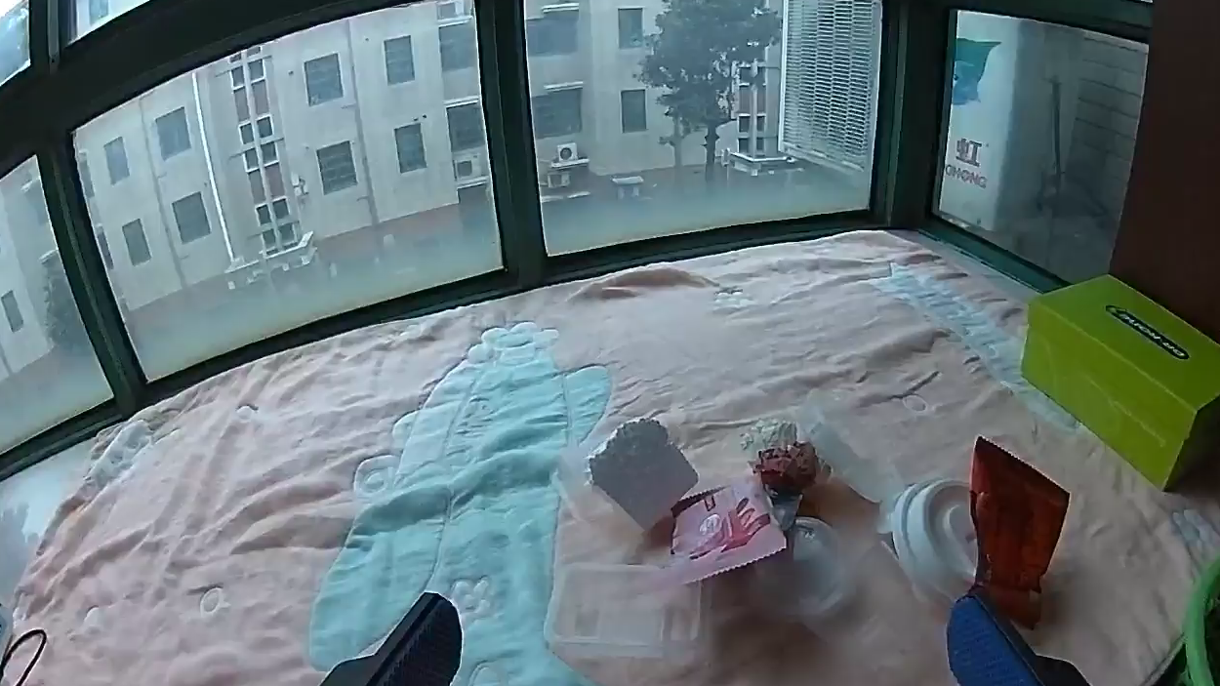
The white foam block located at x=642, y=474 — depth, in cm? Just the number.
39.6

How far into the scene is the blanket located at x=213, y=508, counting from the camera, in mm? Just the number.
405

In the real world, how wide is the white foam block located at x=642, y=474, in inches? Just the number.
2.5

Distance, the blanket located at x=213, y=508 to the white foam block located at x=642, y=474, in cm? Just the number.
40.0

